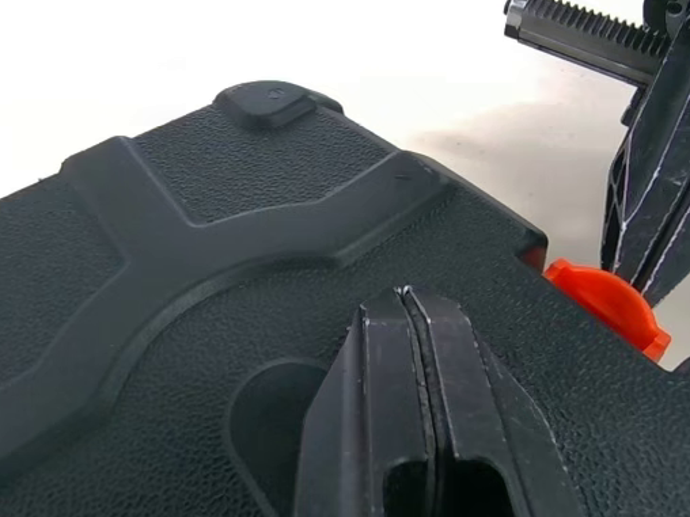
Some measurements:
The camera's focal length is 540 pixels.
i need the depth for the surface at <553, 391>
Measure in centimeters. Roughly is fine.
It's roughly 9 centimeters from the lens.
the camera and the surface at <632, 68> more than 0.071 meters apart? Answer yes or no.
Yes.
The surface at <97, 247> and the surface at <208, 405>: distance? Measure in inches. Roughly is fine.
About 2 inches apart.
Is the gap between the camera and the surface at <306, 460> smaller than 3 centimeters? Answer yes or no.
No.
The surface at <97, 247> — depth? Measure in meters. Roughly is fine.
I'd estimate 0.12 meters.
